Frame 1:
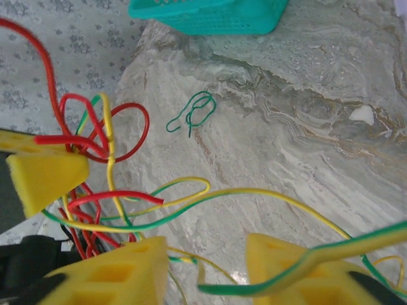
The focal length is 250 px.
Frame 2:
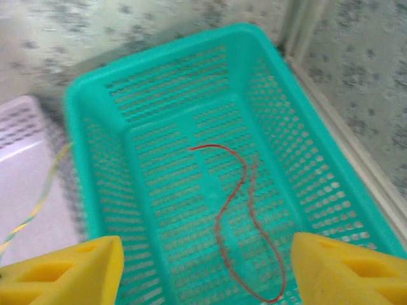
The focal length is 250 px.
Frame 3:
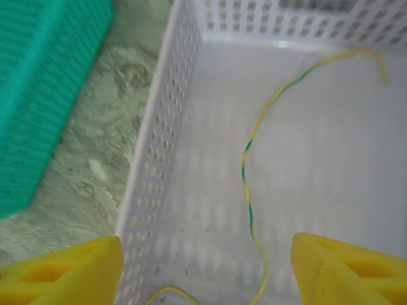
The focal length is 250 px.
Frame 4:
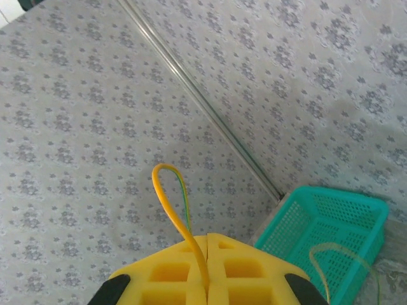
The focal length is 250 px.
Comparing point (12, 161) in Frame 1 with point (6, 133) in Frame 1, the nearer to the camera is point (12, 161) in Frame 1.
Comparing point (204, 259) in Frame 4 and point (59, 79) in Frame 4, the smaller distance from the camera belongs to point (204, 259) in Frame 4.
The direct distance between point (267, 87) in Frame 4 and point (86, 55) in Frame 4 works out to 49.3 centimeters.
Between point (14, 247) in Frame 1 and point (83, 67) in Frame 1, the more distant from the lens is point (83, 67) in Frame 1.
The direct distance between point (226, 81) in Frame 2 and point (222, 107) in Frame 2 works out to 4.0 centimeters.
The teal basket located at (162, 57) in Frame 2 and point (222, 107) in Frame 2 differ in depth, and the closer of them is the teal basket located at (162, 57) in Frame 2.
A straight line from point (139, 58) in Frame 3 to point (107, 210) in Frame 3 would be 18.7 centimeters long.
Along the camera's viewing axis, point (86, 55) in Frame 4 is 67.6 centimeters out.
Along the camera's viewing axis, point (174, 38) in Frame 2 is 35.6 centimeters out.
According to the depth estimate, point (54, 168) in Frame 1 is 13.7 centimeters from the camera.
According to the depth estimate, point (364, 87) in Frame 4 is 40.0 centimeters from the camera.
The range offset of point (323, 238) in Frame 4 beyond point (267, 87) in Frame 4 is 11.7 centimeters.
